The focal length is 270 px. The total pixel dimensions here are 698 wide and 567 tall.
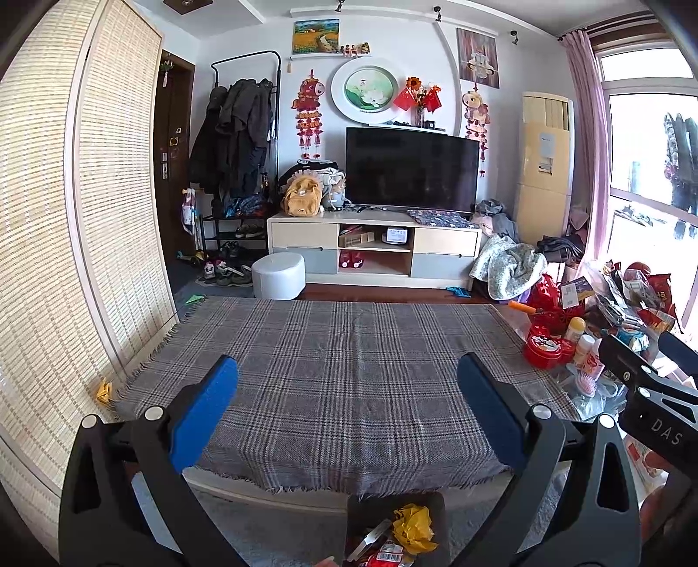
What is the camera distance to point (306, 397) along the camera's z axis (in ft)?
1.527

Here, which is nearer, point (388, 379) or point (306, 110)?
point (388, 379)

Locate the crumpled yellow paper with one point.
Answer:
(412, 530)

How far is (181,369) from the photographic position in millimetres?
493

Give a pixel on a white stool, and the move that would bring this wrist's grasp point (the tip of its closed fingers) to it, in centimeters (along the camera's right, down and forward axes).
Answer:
[279, 277], offset (-39.2, -5.5, 134.2)

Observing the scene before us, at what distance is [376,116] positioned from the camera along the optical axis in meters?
1.874

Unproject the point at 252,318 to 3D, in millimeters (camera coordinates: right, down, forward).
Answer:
(-274, 107, 720)

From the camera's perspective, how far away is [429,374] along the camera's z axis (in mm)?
528

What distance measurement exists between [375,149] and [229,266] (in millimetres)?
1459

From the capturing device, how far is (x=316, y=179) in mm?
1787

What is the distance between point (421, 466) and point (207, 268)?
2069 millimetres

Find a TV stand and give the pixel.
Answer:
(375, 257)

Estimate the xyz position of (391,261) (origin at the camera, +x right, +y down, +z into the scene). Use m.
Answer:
(0.321, -0.150, 2.033)

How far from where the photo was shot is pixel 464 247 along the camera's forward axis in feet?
5.659

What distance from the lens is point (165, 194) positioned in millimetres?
2046

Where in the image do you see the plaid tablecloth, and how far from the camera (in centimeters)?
[349, 366], 55.5 centimeters

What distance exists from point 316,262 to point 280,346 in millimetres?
1264

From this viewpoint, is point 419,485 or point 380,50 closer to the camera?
point 419,485

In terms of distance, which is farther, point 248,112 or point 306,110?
point 306,110

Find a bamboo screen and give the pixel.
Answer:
[66, 261]

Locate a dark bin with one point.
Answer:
(356, 515)

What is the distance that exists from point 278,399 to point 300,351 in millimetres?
153

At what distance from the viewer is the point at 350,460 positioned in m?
0.344
